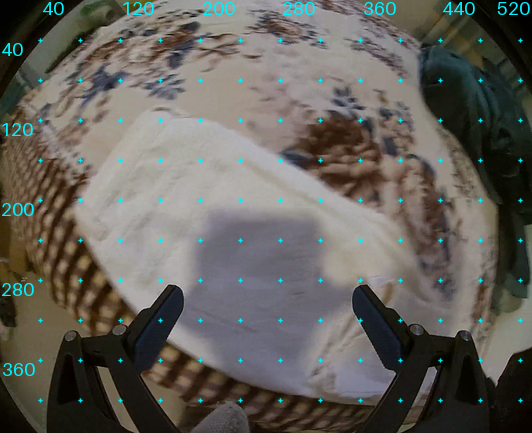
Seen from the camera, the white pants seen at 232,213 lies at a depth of 21.2 cm.
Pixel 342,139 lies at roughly 27.0 cm from the camera.
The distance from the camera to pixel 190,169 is 20.8 cm.
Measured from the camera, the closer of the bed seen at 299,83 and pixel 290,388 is pixel 290,388.
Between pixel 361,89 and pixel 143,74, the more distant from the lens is pixel 361,89.
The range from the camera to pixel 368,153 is 27.9 cm.
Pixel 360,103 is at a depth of 29.7 cm.
